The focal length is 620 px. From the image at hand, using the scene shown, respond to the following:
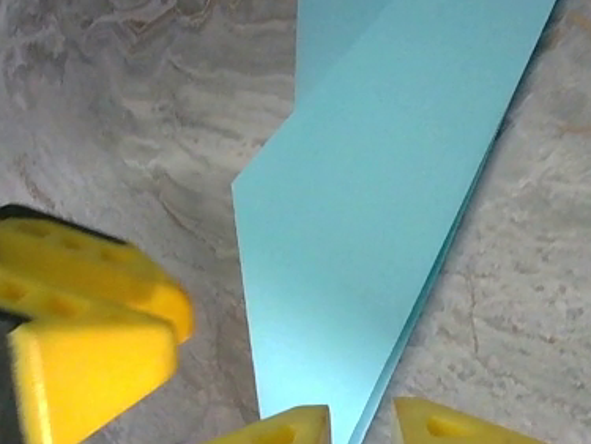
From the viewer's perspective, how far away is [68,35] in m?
0.313

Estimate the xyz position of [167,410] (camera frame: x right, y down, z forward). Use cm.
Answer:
(-5.2, 7.8, 26.4)

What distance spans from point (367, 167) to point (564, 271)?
59 mm

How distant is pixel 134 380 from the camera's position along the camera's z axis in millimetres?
157

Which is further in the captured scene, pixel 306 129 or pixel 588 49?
pixel 306 129

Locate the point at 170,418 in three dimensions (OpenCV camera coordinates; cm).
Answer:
(-5.1, 8.1, 26.2)

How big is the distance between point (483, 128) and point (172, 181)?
143 mm

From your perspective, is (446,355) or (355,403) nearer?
(446,355)

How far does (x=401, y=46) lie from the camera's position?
0.484 ft

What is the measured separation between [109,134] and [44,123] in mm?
84

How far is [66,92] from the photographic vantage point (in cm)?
31.9

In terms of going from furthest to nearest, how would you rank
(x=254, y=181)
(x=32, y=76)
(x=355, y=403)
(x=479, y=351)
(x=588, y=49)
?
(x=32, y=76), (x=254, y=181), (x=355, y=403), (x=479, y=351), (x=588, y=49)

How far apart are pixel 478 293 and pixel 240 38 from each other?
11.5cm

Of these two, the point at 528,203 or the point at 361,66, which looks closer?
the point at 528,203

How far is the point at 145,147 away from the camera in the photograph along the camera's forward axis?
0.258 metres

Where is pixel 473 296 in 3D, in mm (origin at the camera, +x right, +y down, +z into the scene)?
(41, 17, 139)

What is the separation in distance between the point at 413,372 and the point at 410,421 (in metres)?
0.076

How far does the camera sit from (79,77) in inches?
12.01

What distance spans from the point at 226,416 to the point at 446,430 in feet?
0.522

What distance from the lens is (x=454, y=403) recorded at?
14.6 centimetres

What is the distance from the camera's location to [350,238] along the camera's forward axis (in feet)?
0.550

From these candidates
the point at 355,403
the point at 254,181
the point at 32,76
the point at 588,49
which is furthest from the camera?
the point at 32,76

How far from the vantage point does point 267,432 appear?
83mm
